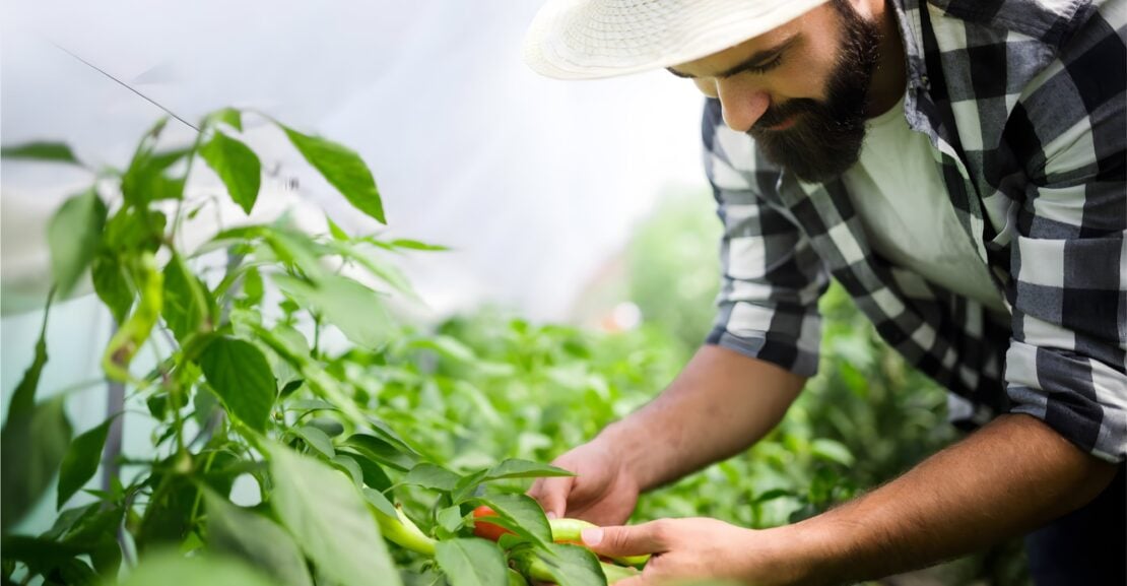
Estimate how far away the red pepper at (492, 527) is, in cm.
78.4
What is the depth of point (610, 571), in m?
0.723
